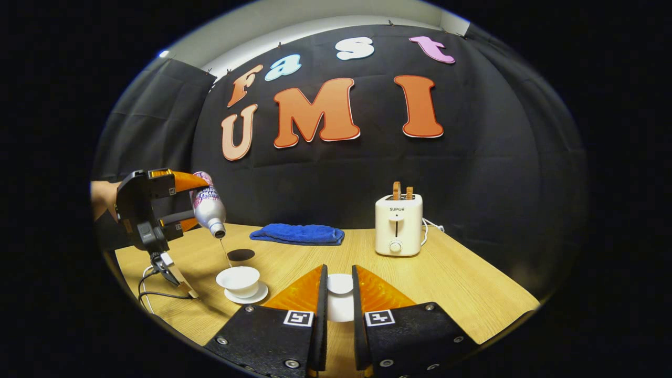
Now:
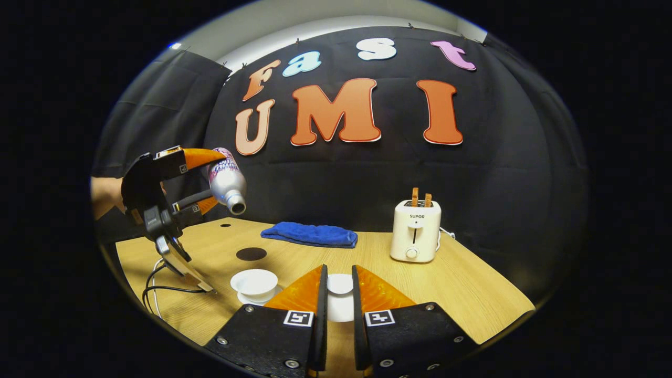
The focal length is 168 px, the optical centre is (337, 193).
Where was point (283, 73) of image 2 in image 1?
[265, 78]
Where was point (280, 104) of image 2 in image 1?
[262, 108]
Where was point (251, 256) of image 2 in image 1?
[240, 257]
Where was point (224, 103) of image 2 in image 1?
[210, 109]
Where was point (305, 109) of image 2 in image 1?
[287, 112]
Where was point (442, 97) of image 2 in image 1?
[420, 91]
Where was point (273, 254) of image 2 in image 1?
[261, 254]
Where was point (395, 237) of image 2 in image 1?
[377, 231]
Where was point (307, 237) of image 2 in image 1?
[294, 236]
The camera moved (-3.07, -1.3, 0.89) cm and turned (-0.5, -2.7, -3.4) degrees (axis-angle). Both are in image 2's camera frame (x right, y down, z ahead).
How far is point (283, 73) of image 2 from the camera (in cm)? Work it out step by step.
Same point in image 1: (265, 78)
Lens distortion: too large to triangulate
Estimated depth ≈ 64.9 cm
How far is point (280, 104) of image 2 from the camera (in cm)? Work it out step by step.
Same point in image 1: (262, 108)
Lens distortion: too large to triangulate
Estimated depth ≈ 67.1 cm
